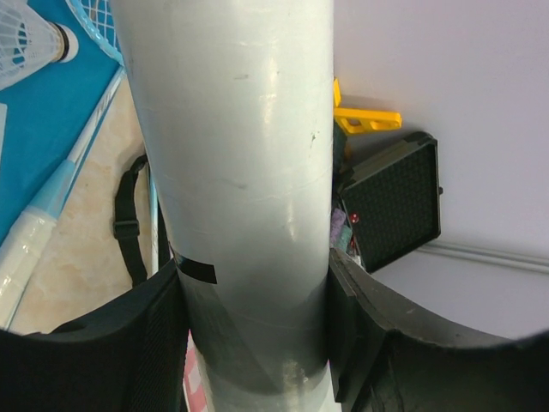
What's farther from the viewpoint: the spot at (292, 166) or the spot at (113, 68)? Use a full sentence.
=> As for the spot at (292, 166) and the spot at (113, 68), the farther away is the spot at (113, 68).
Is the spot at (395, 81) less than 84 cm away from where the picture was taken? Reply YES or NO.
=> YES
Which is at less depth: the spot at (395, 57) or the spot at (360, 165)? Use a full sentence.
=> Between the spot at (395, 57) and the spot at (360, 165), the lens is nearest to the spot at (395, 57).
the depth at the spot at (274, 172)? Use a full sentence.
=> The distance from the camera to the spot at (274, 172) comes out to 8.5 cm.
